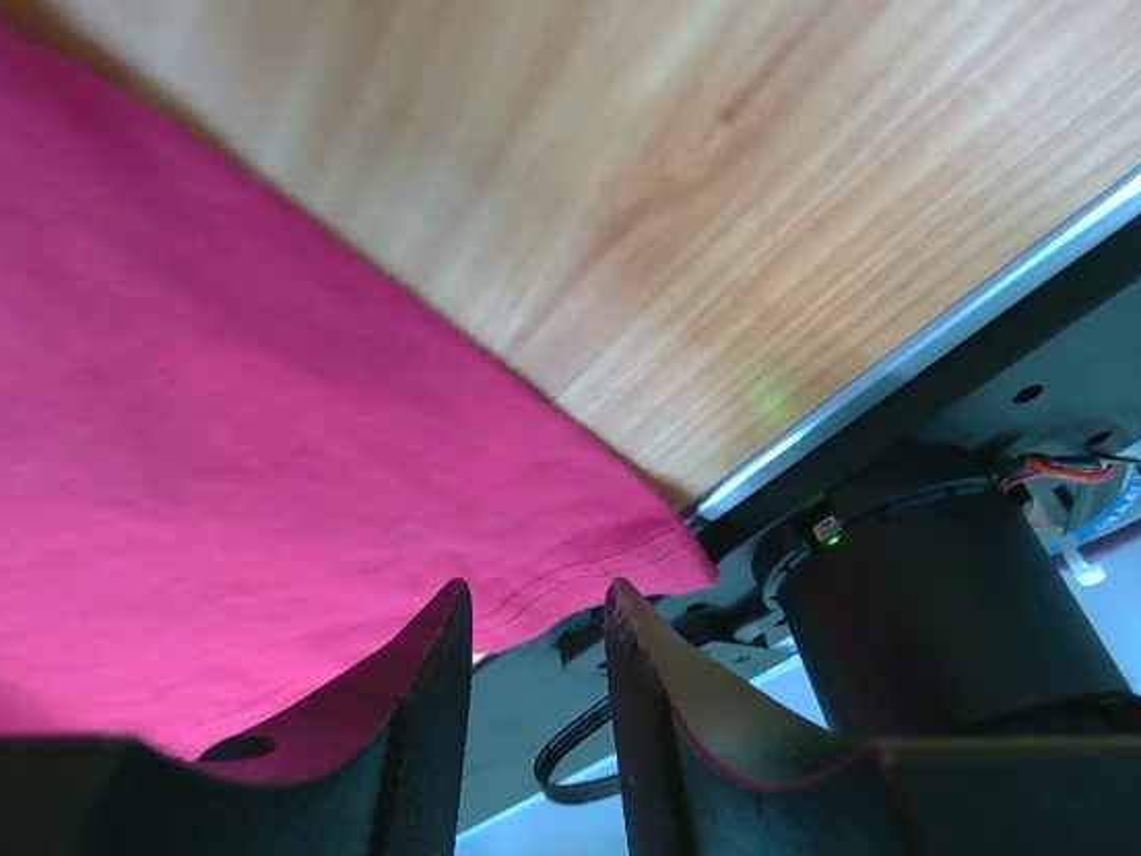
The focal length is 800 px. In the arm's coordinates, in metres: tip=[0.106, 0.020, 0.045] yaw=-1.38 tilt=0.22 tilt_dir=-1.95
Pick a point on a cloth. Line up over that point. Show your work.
Cloth: pixel (199, 454)
Going straight down, the gripper lands at: (509, 454)
Offset right in the picture ≈ -0.058 m
Offset up in the picture ≈ 0.016 m
Picture right, in the arm's axes = (cos(yaw), sin(yaw)) = (cos(-1.38), sin(-1.38)) = (0.190, -0.982)
Picture up, in the arm's axes = (-sin(yaw), cos(yaw)) = (0.982, 0.190)
Move = offset right × picture right + offset up × picture up = -0.058 × (0.190, -0.982) + 0.016 × (0.982, 0.190) = (0.005, 0.060) m
Target = tip + move = (0.106, 0.020) + (0.005, 0.060) = (0.111, 0.080) m
Length of the move = √(0.005² + 0.060²) = 0.060 m
Lined up already (within 0.02 m)? 0.060 ≥ 0.02, so no
